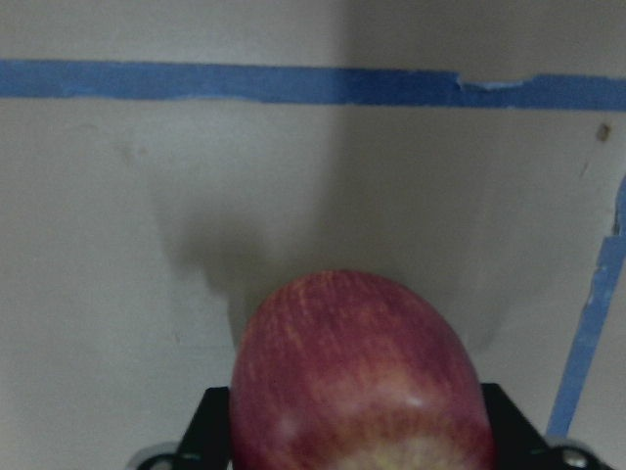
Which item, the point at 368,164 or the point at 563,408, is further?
the point at 563,408

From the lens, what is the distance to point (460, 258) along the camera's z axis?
0.160 meters

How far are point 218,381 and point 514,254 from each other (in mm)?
121

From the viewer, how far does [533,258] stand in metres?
0.161

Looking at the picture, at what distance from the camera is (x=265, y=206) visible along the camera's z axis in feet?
0.492

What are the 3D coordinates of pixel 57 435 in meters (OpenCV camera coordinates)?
(-0.106, 0.082, 0.184)

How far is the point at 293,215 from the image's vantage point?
0.152m

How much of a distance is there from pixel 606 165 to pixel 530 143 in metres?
0.028

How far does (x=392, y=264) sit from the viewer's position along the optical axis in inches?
6.31

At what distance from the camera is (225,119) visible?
13.9 centimetres

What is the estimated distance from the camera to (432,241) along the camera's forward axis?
0.157 meters

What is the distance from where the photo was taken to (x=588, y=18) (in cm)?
13.2

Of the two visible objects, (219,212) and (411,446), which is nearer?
(411,446)

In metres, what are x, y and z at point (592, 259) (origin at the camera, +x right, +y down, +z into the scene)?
(0.099, 0.009, 0.163)

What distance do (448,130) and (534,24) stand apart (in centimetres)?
3.8

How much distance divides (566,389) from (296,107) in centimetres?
15.7

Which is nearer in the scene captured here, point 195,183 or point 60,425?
point 195,183

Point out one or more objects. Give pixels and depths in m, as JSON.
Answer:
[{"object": "apple", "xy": [357, 372], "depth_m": 0.118}]
